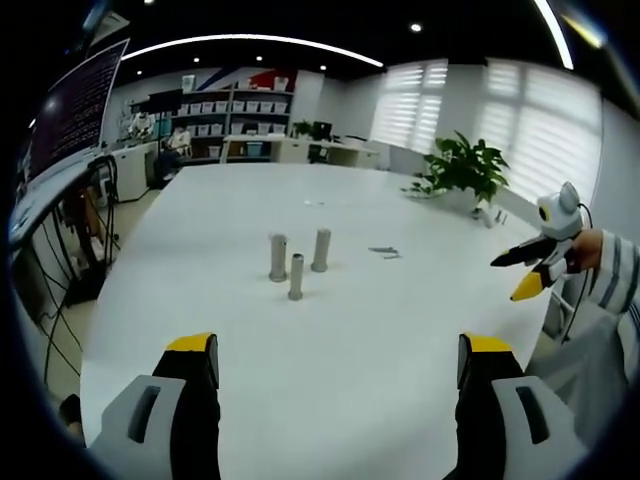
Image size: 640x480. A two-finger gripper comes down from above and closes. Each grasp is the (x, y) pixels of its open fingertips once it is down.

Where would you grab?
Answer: [[265, 258], [291, 255]]

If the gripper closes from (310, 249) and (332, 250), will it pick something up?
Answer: Yes

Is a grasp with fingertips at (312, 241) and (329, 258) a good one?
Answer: Yes

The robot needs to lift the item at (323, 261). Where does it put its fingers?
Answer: [[308, 247], [334, 252]]

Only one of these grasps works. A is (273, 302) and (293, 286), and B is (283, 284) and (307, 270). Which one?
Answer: B

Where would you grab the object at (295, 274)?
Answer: [[286, 283], [305, 271]]

